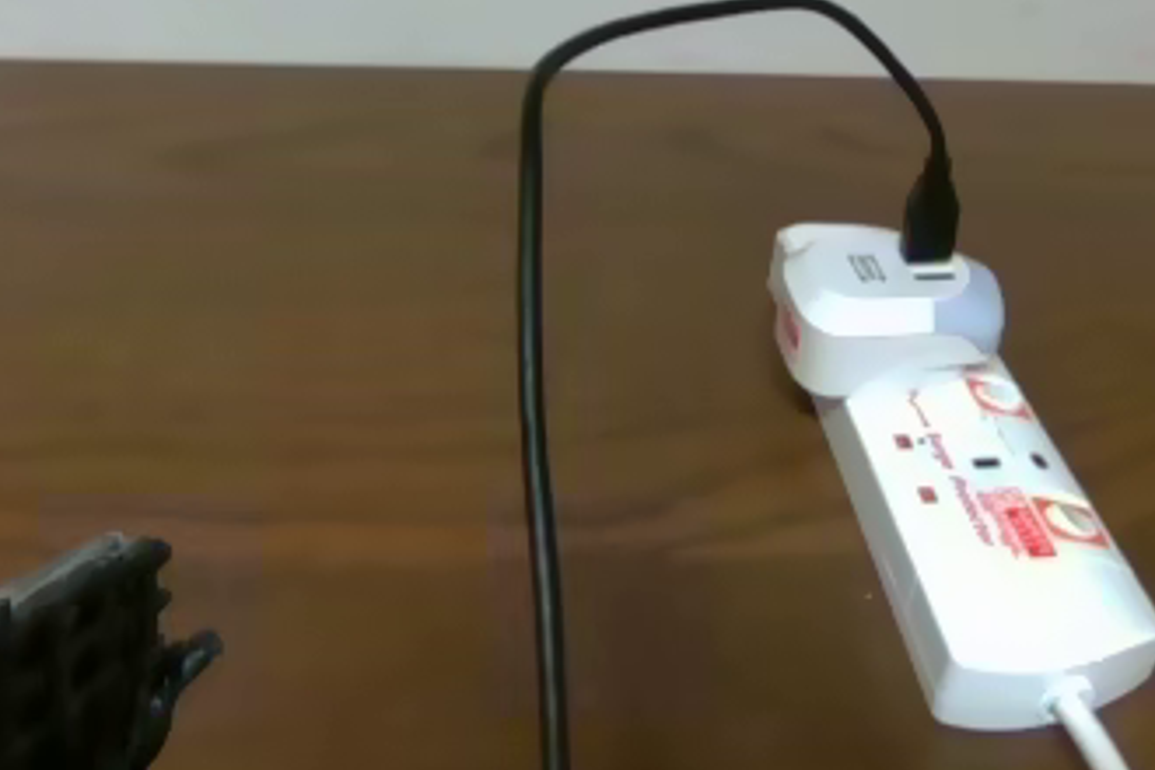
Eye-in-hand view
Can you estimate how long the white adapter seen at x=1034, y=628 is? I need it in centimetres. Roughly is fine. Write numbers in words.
Fifteen centimetres
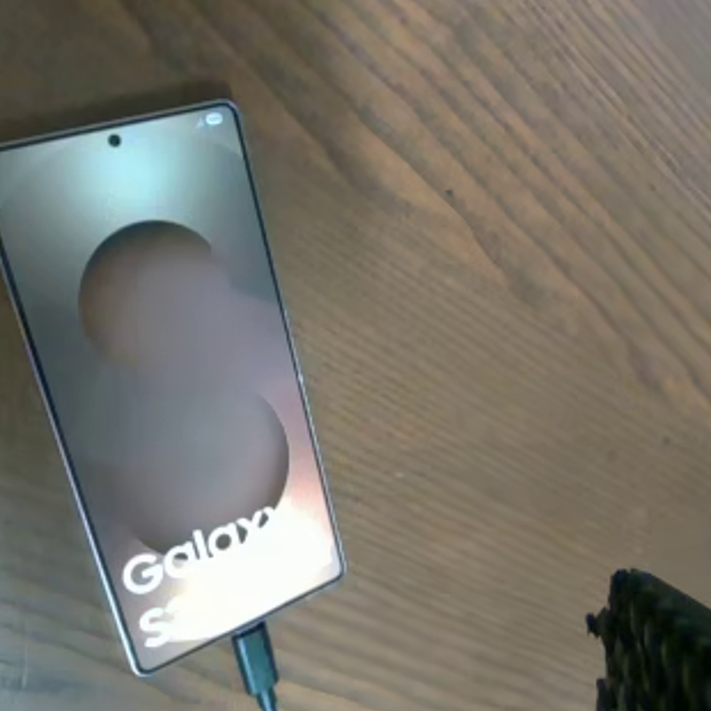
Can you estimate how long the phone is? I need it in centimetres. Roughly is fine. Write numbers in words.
Sixteen centimetres
